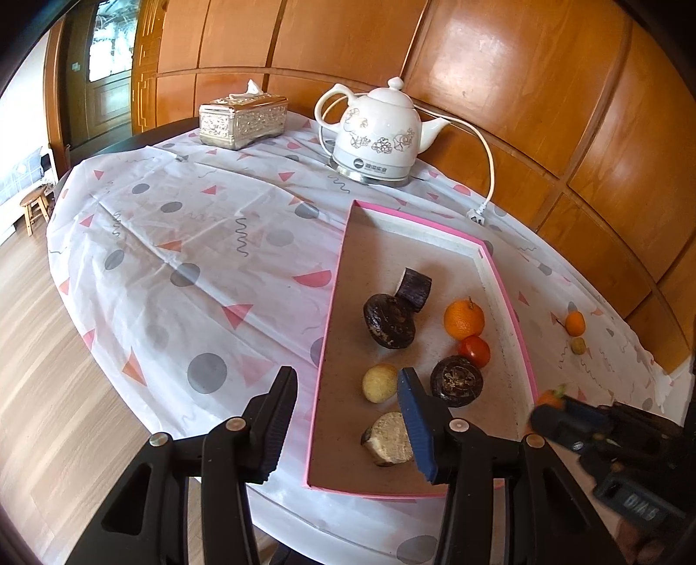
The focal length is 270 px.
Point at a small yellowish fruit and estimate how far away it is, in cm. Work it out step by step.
Pixel: (380, 379)
Endpoints: (379, 363), (379, 403)
Size in the image = 403 − 363 = 40 px
True size ≈ 2.6 cm
Distance = focal length × true size ÷ size in the image = 270 × 2.6 ÷ 40 = 17.6 cm
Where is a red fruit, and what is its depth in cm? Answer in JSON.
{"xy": [472, 348], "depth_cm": 20.1}
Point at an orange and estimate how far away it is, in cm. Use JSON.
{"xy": [465, 320], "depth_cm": 21.2}
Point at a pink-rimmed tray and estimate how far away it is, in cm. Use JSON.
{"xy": [383, 240], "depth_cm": 30.5}
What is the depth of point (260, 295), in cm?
21.6
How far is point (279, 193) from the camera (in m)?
0.319
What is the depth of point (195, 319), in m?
0.185
